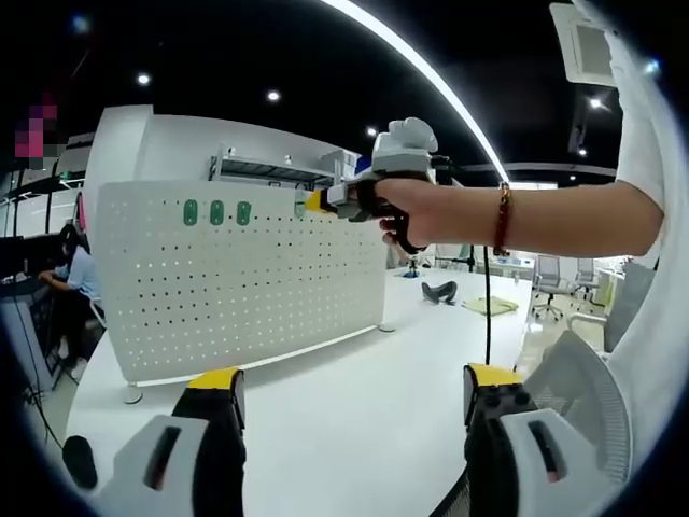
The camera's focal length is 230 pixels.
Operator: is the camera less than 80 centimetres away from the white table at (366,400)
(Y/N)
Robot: Y
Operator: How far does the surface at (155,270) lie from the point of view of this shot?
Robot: Roughly 27.9 centimetres.
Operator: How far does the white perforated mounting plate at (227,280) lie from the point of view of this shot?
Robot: The camera is 37.6 centimetres from the white perforated mounting plate at (227,280).
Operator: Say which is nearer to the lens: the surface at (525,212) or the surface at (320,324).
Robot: The surface at (525,212) is closest.
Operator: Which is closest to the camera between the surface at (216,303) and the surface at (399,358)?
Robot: Should be the surface at (216,303).
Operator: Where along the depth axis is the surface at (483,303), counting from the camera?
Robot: Its depth is about 89.5 centimetres.
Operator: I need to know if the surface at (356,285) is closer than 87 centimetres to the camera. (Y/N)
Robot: Y
